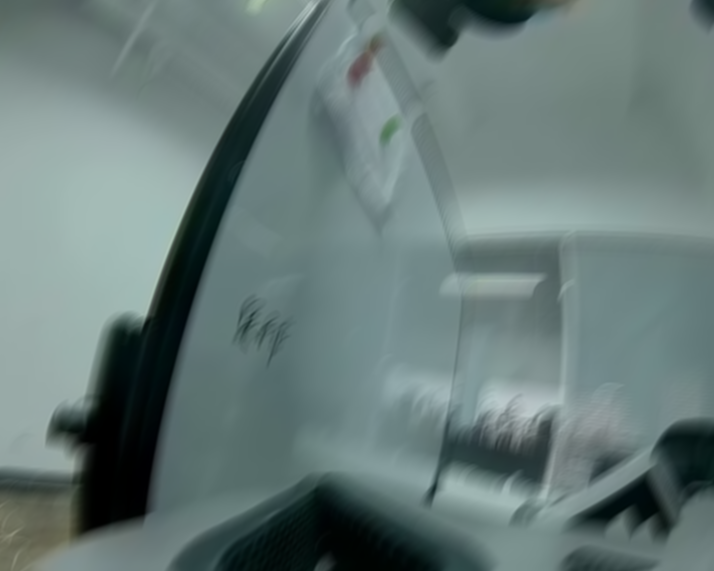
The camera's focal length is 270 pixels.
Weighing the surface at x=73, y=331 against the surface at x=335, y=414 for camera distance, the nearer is the surface at x=335, y=414.
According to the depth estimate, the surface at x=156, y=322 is 0.12 m from the camera.
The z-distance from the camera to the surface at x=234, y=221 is 0.17 m.
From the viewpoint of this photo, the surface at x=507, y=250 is 1.90 m away.
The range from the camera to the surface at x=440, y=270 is 0.72 m.
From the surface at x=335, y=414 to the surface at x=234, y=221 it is 0.21 m.
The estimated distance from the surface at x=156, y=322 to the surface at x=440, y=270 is 0.68 m.
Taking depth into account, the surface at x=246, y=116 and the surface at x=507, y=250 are 2.07 m apart.
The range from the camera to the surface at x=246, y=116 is 0.18 m.
